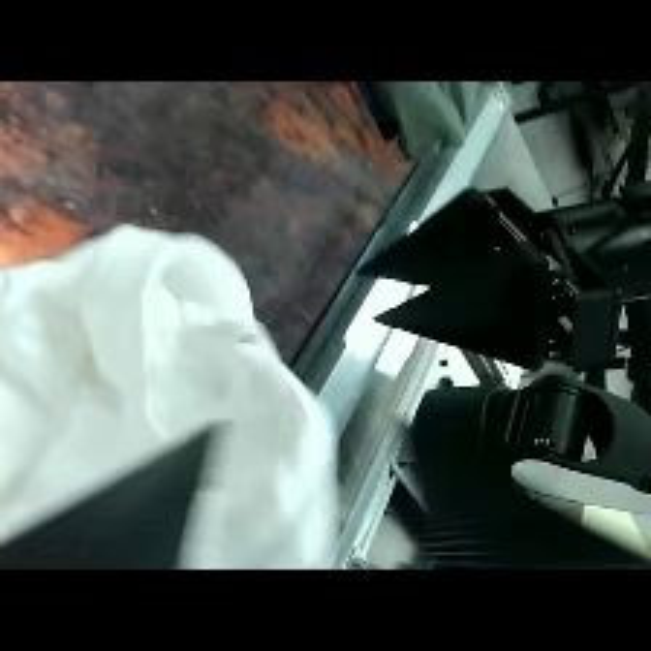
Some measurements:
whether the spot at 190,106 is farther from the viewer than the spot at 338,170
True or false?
false

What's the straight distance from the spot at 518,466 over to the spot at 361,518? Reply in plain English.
The spot at 518,466 and the spot at 361,518 are 14.0 cm apart.

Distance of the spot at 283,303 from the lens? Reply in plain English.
The spot at 283,303 appears at a camera distance of 59.5 cm.

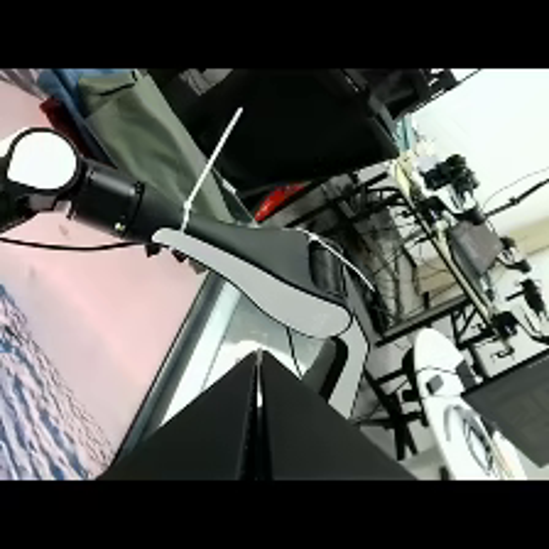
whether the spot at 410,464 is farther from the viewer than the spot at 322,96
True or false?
true

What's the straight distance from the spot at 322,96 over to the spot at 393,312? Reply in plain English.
The spot at 322,96 and the spot at 393,312 are 299.7 cm apart.

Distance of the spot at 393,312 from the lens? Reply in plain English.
The spot at 393,312 appears at a camera distance of 431.3 cm.

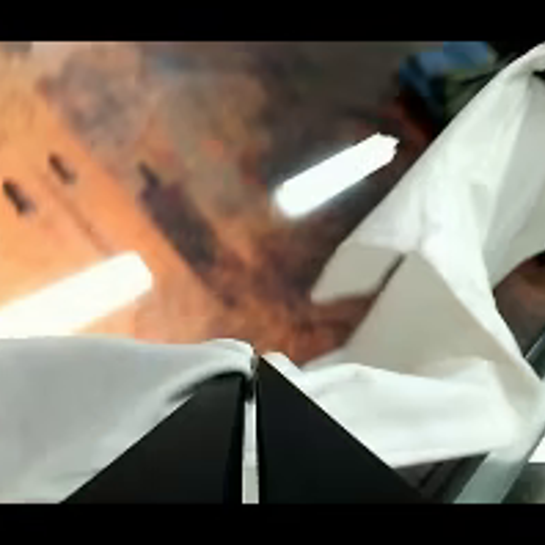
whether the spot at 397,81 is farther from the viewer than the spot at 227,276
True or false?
true

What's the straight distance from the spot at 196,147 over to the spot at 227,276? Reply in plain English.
The spot at 196,147 and the spot at 227,276 are 15.6 cm apart.

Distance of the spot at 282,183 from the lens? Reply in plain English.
The spot at 282,183 appears at a camera distance of 74.4 cm.

